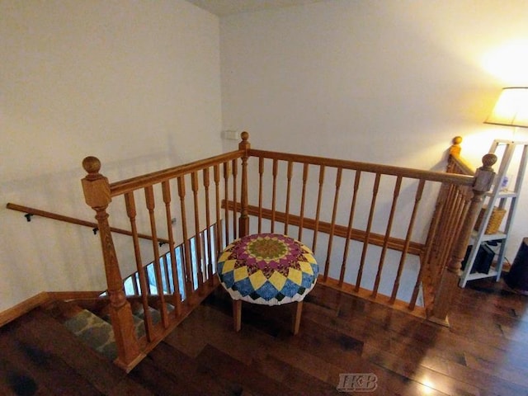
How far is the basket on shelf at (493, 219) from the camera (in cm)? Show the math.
Opposite edges: (496, 206), (486, 234)
True size ≈ 22.9 cm
Apparent size = sqrt((496 - 486)^2 + (234 - 206)^2) = 30 px
Focal length ≈ 270 px
Distance from the camera = focal length * true size / apparent size = 270 * 22.9 / 30 = 206.1 cm
